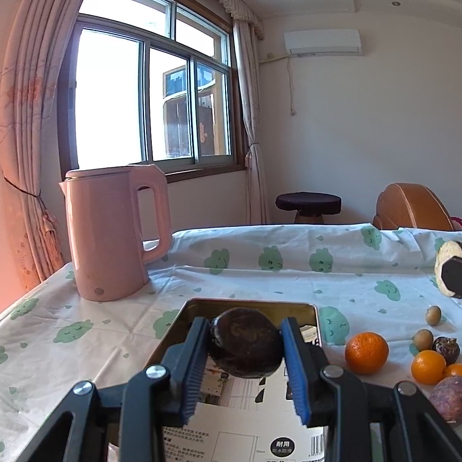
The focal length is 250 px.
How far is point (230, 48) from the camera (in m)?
1.81
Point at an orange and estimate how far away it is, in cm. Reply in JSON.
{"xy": [366, 351], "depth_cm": 21.0}
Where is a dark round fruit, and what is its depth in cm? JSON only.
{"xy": [246, 345], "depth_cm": 10.2}
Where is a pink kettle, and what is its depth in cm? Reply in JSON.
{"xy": [109, 257], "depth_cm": 35.7}
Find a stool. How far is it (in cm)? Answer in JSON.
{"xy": [309, 205], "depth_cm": 199.8}
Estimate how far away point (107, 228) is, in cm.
34.4
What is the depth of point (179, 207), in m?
1.58
